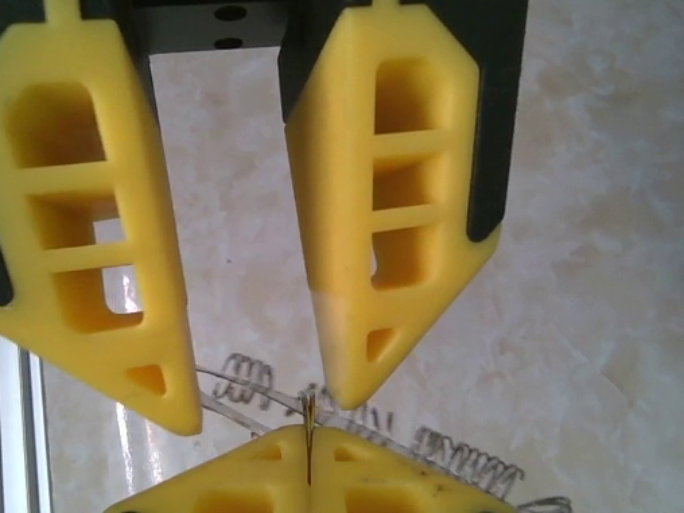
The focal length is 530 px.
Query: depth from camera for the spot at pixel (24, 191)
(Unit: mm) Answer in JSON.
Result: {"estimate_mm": 64}
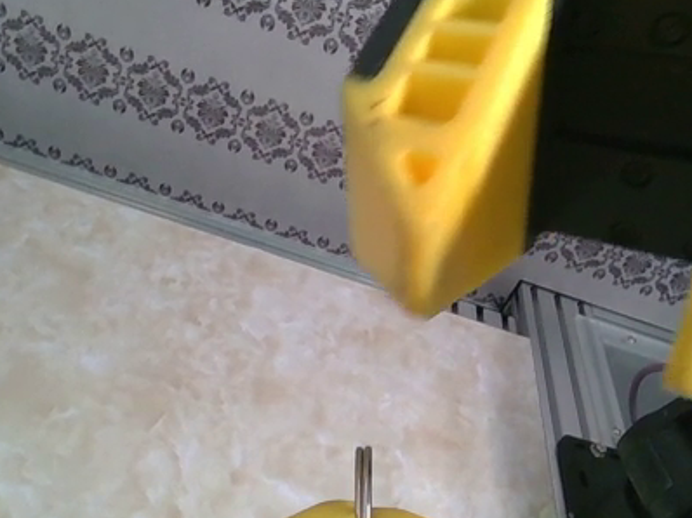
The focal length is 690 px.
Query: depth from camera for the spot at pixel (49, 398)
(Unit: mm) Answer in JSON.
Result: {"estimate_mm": 470}
